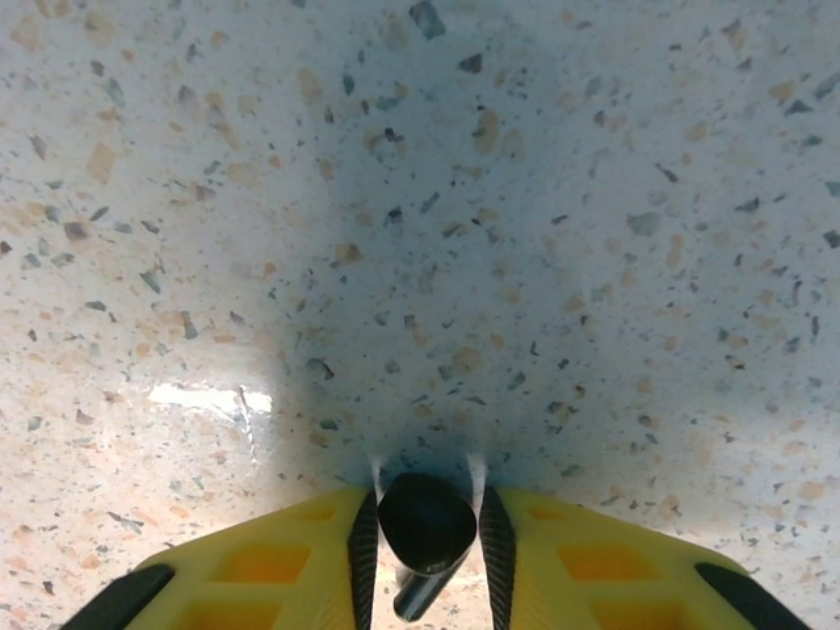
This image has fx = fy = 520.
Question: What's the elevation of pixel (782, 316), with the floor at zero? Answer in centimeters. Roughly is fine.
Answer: 0 cm

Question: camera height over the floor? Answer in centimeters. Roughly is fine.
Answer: 7 cm

